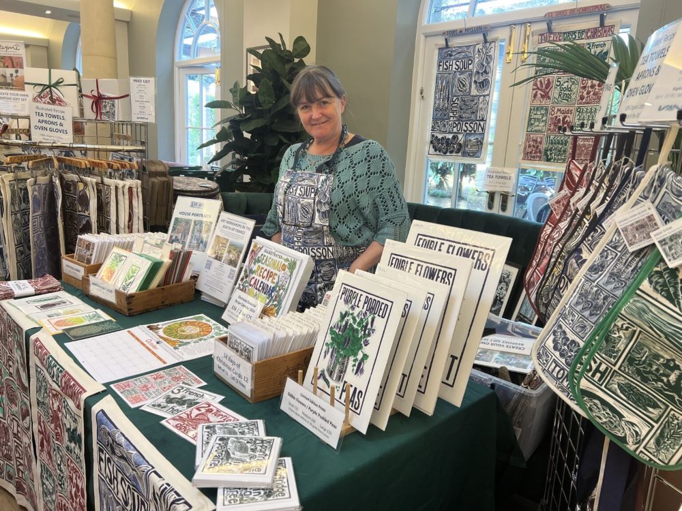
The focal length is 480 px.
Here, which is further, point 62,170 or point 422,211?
point 422,211

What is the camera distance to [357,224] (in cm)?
187

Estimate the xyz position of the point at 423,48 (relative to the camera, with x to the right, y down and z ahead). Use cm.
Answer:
(70, -177, 411)

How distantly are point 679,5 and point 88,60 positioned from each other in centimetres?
566

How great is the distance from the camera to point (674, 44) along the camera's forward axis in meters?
0.79

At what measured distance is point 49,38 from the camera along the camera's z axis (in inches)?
438

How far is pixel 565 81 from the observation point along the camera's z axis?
3.26m

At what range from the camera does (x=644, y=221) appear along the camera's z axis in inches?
28.5

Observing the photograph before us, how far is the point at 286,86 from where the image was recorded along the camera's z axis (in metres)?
3.90

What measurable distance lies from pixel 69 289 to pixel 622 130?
1870 millimetres

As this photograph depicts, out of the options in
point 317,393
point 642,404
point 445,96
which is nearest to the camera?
point 642,404

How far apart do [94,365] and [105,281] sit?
0.52 meters

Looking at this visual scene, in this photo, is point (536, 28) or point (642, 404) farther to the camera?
point (536, 28)

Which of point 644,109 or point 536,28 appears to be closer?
point 644,109

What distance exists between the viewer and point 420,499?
1.10m

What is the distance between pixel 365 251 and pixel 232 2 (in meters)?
4.83

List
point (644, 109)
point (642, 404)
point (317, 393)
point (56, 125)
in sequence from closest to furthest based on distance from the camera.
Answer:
point (642, 404) → point (644, 109) → point (317, 393) → point (56, 125)

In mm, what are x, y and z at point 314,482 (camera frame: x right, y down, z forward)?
(-48, 404, 856)

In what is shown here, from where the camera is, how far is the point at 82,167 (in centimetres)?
219

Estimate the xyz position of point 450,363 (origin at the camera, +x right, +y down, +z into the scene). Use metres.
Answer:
(0.26, 0.26, 1.14)

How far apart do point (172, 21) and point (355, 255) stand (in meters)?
7.05

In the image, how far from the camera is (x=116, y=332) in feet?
4.75

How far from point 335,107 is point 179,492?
1413 mm
